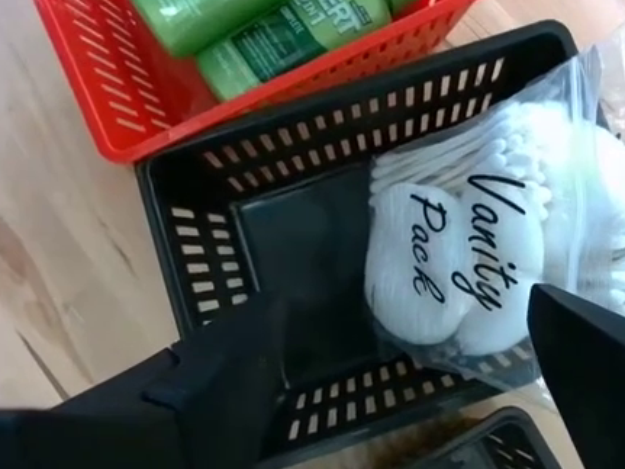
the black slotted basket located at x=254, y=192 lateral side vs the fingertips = left
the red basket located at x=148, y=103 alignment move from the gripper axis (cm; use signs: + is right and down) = (-10.3, -3.7)
